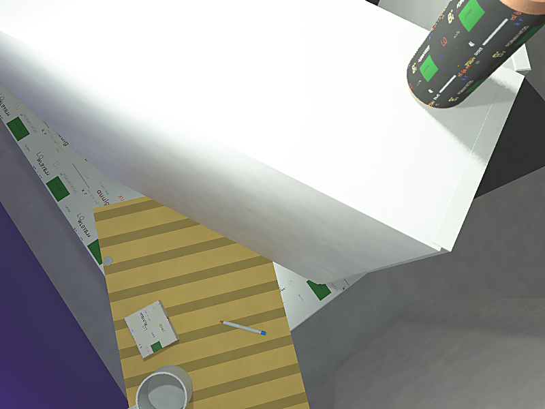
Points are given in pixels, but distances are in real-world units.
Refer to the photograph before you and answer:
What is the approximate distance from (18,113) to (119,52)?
0.754 meters

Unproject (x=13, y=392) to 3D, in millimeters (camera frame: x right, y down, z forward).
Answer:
(-579, 421, 1068)

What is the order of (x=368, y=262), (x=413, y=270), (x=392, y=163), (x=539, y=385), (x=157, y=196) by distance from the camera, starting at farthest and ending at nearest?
(x=413, y=270) > (x=157, y=196) > (x=539, y=385) > (x=368, y=262) > (x=392, y=163)

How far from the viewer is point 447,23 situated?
0.301 m

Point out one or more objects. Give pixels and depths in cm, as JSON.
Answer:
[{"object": "box", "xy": [151, 328], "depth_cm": 89.9}, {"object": "pen", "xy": [243, 327], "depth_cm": 93.1}]

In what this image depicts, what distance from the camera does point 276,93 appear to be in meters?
0.375

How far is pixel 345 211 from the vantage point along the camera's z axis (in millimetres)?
380

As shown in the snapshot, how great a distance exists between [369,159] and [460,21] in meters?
0.117

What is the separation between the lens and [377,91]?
0.380 metres

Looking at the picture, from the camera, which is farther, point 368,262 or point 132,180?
point 132,180

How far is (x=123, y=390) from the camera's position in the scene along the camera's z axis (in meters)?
1.700

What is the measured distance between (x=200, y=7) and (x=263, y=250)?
543 mm

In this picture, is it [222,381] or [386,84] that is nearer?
[386,84]

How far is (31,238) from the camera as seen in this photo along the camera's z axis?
179.0cm

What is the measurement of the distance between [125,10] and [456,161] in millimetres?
287

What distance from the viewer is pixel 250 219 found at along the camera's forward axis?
0.627m

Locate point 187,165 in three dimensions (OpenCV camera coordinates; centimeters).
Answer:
(-8.9, -4.1, 50.3)

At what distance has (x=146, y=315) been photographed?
2.965ft
